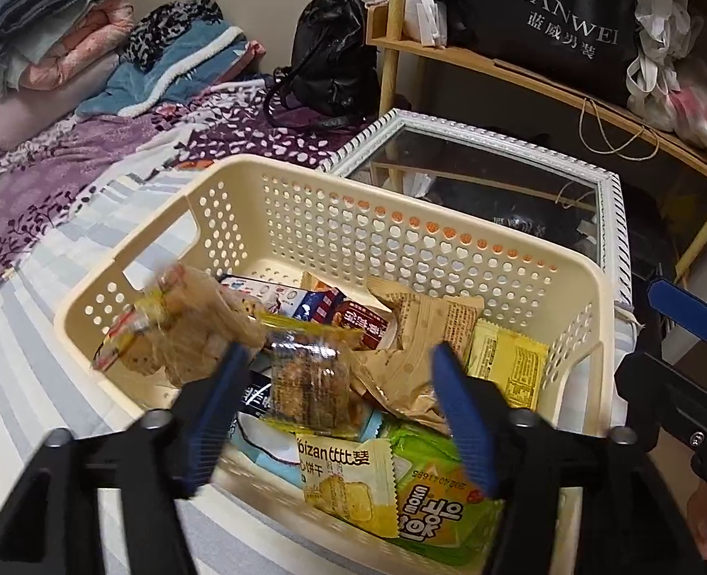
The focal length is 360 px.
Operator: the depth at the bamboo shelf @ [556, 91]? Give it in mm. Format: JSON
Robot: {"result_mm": 440}
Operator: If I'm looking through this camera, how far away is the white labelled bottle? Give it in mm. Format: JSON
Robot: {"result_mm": null}
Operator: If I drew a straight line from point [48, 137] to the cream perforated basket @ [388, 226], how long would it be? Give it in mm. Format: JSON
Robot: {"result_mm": 1152}
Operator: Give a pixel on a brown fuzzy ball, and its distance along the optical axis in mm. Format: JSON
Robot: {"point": null, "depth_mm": null}
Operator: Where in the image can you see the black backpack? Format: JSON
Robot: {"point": [335, 51]}
